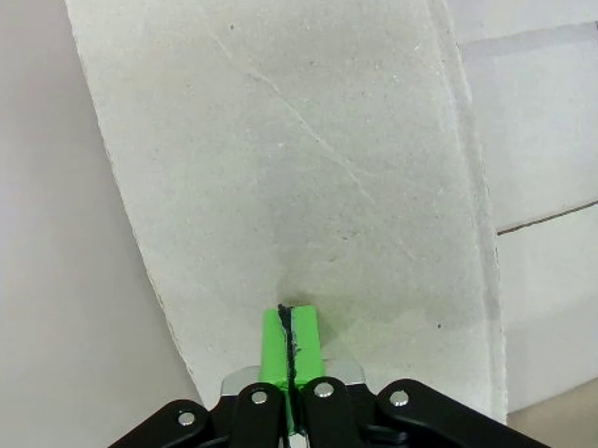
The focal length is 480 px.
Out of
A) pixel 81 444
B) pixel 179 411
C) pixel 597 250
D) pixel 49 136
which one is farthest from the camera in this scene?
pixel 81 444

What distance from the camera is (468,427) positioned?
9.6 cm

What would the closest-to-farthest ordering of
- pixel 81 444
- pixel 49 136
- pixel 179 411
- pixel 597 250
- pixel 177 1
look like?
1. pixel 179 411
2. pixel 177 1
3. pixel 49 136
4. pixel 597 250
5. pixel 81 444

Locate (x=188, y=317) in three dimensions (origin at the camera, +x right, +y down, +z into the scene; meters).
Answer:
(-0.040, 0.035, 0.168)

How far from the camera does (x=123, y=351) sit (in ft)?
0.804

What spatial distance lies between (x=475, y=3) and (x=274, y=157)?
0.136 metres

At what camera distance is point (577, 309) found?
0.813ft

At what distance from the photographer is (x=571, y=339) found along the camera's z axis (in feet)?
0.832

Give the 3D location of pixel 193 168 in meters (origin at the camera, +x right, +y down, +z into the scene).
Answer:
(-0.034, -0.018, 0.151)

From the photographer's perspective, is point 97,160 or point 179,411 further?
point 97,160

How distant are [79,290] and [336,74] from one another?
18.0 centimetres

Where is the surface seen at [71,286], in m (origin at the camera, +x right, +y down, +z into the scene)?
(-0.121, 0.035, 0.233)

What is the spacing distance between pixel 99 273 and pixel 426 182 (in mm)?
172

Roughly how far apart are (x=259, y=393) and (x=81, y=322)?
0.553 feet

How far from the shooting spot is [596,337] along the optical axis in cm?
25.4

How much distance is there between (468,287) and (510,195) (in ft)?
0.302

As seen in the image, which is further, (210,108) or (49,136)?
(49,136)

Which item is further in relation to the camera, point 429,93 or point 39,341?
point 39,341

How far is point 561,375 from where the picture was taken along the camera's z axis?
261 mm

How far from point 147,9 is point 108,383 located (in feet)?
0.687

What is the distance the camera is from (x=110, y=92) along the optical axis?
0.144 metres

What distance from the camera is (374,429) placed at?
0.342 feet

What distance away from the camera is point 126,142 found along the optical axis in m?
0.149
